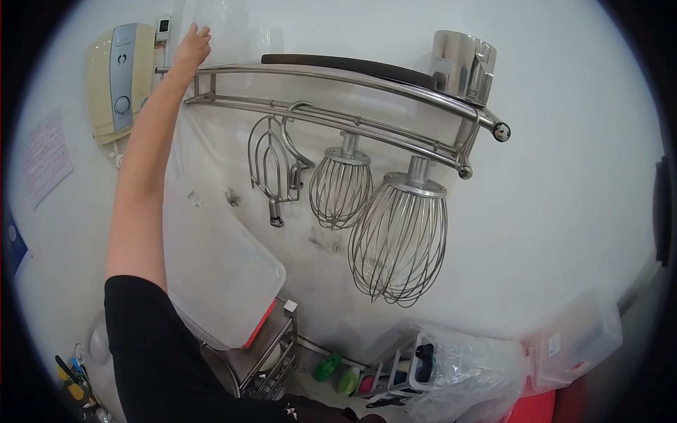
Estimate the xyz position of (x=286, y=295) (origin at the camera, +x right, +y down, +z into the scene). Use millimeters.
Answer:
(-281, 434, 1051)

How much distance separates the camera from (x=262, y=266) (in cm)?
48.1

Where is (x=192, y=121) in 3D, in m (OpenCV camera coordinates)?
(-0.491, -0.301, 0.551)

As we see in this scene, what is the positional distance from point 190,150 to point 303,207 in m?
0.472

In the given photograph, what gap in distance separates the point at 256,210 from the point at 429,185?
618 millimetres

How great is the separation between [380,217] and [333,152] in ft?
0.577

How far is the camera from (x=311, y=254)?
772 millimetres

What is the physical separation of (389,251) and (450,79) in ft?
1.314

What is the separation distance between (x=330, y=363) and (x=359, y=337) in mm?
292

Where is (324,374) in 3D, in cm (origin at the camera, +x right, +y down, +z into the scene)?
(-9.3, 99.1, 105.6)

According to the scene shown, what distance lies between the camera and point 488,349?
0.462m

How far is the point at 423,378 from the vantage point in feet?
1.469

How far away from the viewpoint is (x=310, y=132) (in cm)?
53.6

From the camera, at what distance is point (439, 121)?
0.394 m

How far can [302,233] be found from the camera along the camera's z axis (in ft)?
2.393

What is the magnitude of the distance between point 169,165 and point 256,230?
45.4cm

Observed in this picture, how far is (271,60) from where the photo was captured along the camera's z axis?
0.315 meters

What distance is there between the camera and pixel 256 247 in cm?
48.0
